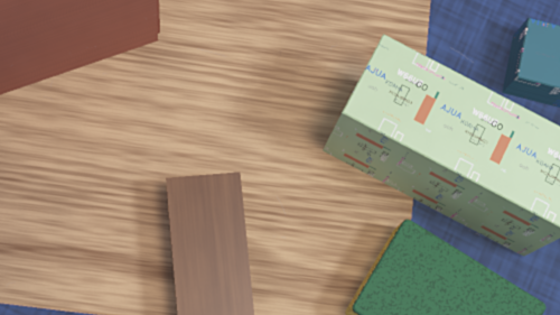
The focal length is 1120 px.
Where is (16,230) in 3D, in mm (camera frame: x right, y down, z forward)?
(-175, 49, 749)

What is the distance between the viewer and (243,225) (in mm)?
731

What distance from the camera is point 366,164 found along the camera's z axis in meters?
0.759

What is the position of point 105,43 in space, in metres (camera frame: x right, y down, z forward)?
(-0.117, -0.076, 0.754)

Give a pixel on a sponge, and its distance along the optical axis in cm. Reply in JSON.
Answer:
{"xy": [446, 311], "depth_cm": 72.4}

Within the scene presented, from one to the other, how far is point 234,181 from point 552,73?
0.764 ft

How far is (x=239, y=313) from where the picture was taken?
71.7 centimetres

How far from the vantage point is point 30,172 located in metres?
0.759

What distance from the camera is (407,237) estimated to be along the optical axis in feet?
2.406

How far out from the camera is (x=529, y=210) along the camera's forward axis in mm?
684

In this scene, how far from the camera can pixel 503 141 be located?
693 mm

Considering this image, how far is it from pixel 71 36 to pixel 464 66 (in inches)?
11.05

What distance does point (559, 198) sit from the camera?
68.7 centimetres
